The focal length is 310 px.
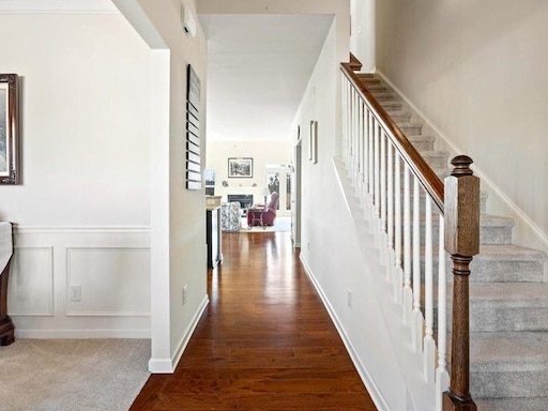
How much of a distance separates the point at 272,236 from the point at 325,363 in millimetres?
5535

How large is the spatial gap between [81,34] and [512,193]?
11.1 feet

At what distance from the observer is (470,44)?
2486 mm

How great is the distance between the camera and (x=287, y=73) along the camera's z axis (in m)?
3.90

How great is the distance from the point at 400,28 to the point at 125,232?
3787 mm

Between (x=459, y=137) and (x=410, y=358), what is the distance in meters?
2.04

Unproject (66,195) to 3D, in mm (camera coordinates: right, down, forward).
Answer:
(-1635, -82, 2373)

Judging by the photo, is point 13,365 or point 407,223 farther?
point 13,365

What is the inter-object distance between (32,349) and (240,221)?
6330 mm

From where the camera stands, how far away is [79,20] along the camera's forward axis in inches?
91.1

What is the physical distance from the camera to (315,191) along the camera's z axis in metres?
3.71

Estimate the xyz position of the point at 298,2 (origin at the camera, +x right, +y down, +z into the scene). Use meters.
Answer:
(0.20, -1.75, 2.59)

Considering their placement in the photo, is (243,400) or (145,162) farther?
(145,162)

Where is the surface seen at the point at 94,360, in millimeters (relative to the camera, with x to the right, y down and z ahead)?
(-1229, 1056, 2093)

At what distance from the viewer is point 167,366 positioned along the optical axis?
1965mm

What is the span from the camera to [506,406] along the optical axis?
1305mm

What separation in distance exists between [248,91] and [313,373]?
3.92 meters

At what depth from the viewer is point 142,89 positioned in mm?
2344

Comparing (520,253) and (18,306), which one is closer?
(520,253)

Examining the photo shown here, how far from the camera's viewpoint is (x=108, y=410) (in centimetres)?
163

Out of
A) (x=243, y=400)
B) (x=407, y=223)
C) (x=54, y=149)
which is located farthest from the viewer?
(x=54, y=149)

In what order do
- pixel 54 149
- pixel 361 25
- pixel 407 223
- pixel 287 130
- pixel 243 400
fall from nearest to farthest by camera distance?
pixel 407 223 < pixel 243 400 < pixel 54 149 < pixel 361 25 < pixel 287 130

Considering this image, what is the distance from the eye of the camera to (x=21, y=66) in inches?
91.2
